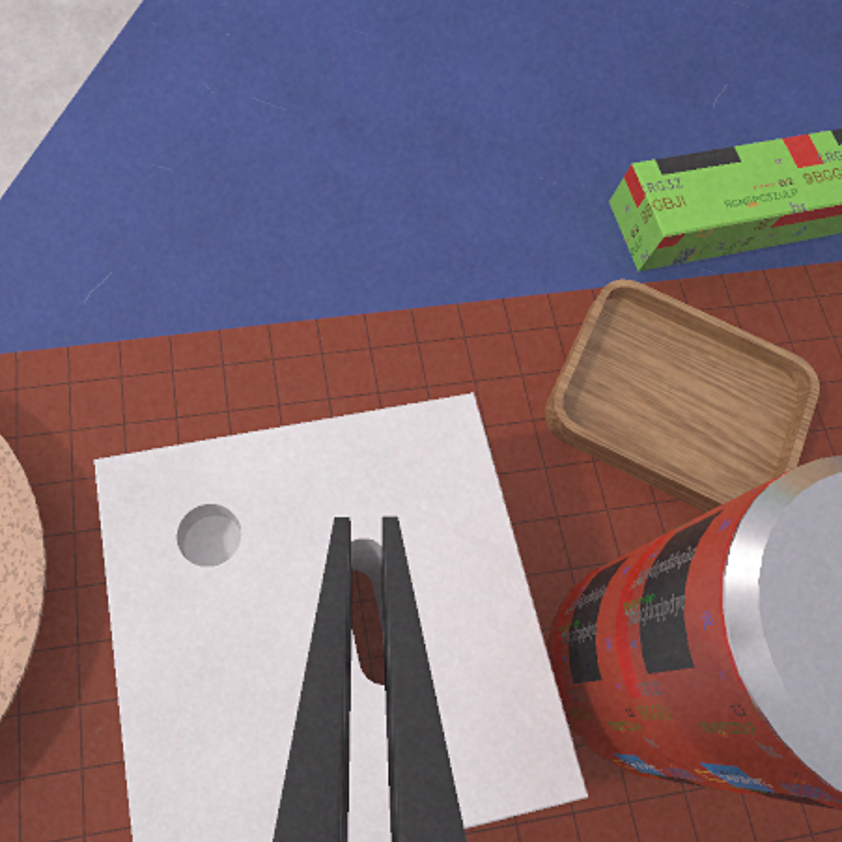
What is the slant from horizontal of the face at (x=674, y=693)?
90°.

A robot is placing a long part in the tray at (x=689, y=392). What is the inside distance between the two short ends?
3 in.

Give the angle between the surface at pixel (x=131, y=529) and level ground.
0°.

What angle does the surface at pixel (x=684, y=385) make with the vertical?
90°.

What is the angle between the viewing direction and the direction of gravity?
22°.

